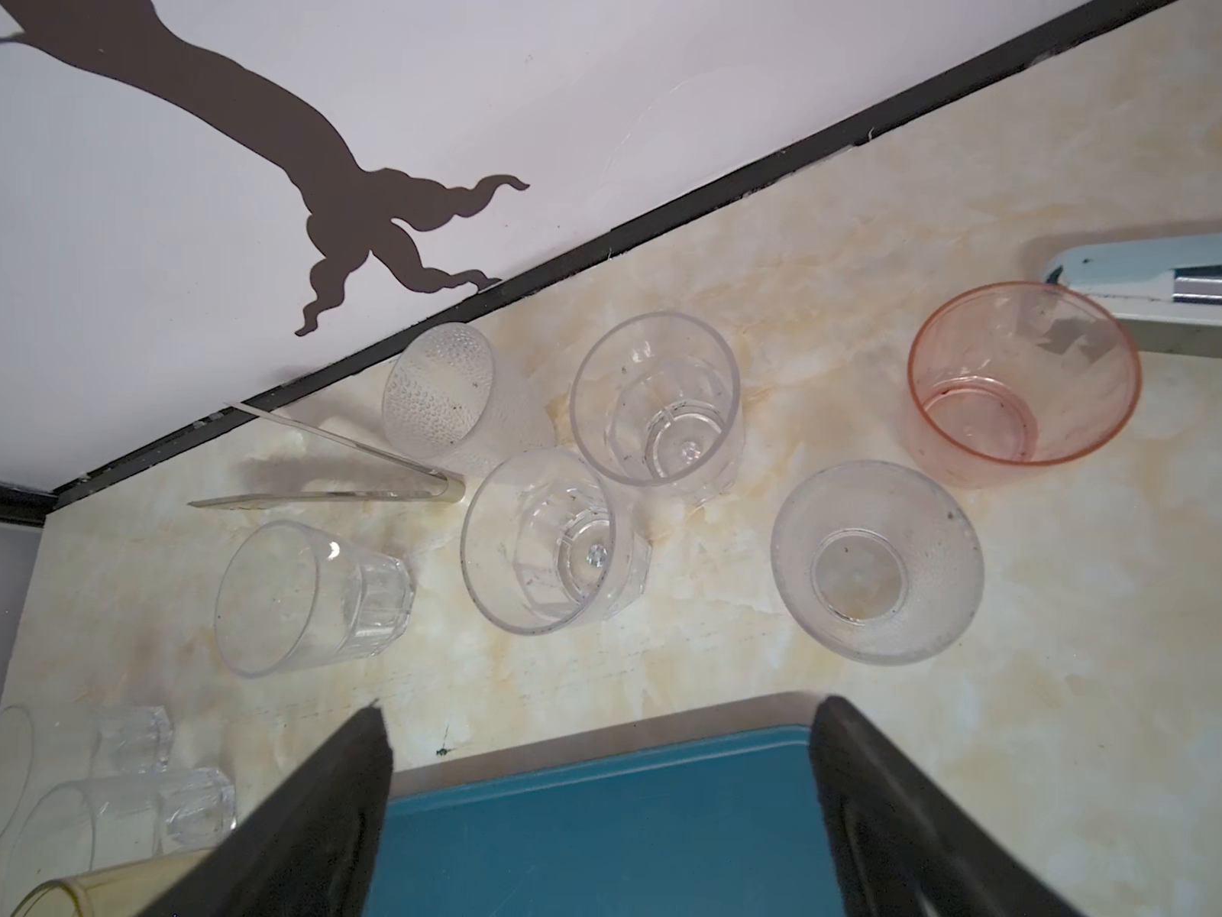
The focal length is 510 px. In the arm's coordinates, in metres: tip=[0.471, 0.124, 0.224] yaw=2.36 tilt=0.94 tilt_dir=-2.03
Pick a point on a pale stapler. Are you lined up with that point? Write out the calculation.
Pale stapler: pixel (1196, 286)
Going straight down, the gripper lands at: (759, 703)
Offset right in the picture ≈ 0.214 m
Offset up in the picture ≈ 0.165 m
Picture right, in the arm's axes = (cos(yaw), sin(yaw)) = (cos(2.36), sin(2.36)) = (-0.710, 0.704)
Picture up, in the arm's axes = (-sin(yaw), cos(yaw)) = (-0.704, -0.710)
Move = offset right · picture right + offset up · picture up = 0.214 · (-0.710, 0.704) + 0.165 · (-0.704, -0.710) = (-0.268, 0.034) m
New position = tip + move = (0.471, 0.124) + (-0.268, 0.034) = (0.203, 0.158) m
Length of the move = √((-0.268)² + 0.034²) = 0.270 m
Lined up (within 0.02 m)? 0.270 ≥ 0.02, so no
